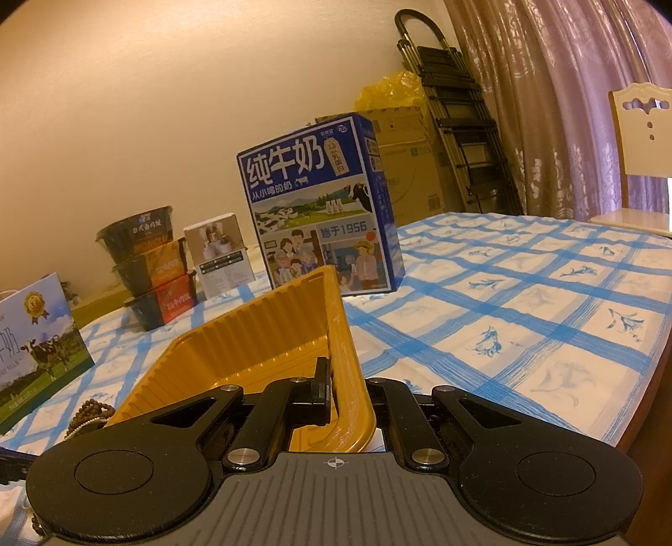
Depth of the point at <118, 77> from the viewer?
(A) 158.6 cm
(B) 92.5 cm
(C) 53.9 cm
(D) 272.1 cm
B
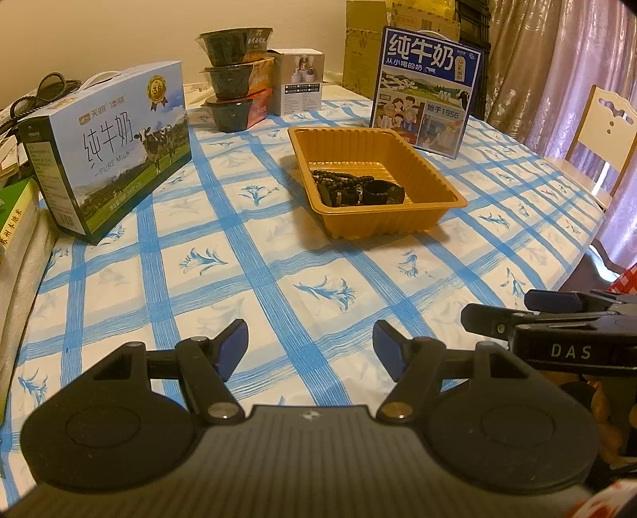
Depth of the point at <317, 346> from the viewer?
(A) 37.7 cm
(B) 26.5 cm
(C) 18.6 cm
B
